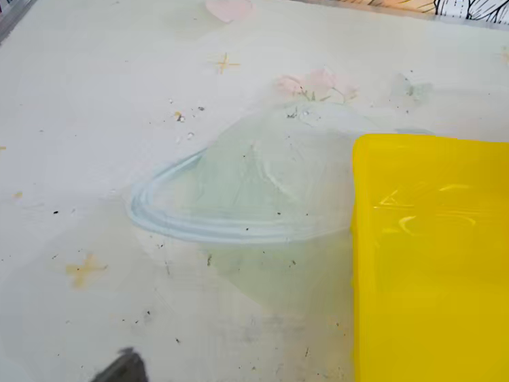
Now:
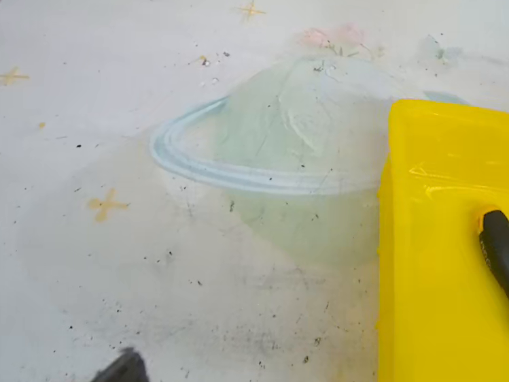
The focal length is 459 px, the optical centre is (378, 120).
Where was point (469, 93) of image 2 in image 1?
[440, 127]
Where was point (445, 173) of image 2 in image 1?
[418, 209]
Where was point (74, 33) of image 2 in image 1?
[50, 100]
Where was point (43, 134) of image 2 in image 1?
[20, 203]
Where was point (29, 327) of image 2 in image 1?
out of view
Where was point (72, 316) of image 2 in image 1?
out of view
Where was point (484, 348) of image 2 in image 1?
out of view
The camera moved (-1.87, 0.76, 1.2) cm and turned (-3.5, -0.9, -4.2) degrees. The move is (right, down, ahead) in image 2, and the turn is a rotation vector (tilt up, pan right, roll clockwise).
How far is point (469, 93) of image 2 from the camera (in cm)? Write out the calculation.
Same point in image 1: (440, 127)
Lens distortion: small
Corrected for the turn = (440, 127) rotated by (3.5, 0.9, 4.2) degrees = (448, 104)
Disparity in x = 448 - 469 = -21 px
Pixels from centre = 448 - 378 = 70 px
Depth = (focal length * move right - pixels from centre * move ahead) / disparity = (459 * (-1.87) - 70 * 1.2) / (-21) = (-858.33 - 84) / (-21) = -942.33 / (-21) = 44.9 cm
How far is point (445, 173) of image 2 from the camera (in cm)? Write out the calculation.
Same point in image 1: (418, 209)
Lens distortion: small, but non-square pixels can throw off triangulation
Depth by eye ~ 36.2 cm
